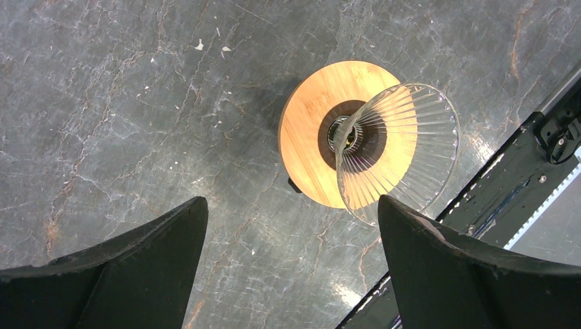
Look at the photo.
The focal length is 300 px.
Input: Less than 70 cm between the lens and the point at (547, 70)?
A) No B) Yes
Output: B
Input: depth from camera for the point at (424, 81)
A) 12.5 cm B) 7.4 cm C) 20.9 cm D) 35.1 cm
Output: D
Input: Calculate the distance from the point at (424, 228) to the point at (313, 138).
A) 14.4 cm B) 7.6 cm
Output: A
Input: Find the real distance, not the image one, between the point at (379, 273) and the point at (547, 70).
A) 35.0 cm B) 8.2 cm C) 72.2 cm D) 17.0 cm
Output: A
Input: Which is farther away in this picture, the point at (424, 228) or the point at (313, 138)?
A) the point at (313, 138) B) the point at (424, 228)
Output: A
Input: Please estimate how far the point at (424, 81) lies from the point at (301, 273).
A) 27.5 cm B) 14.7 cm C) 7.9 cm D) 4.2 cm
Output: A
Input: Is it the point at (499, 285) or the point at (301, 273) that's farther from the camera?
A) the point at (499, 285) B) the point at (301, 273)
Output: B
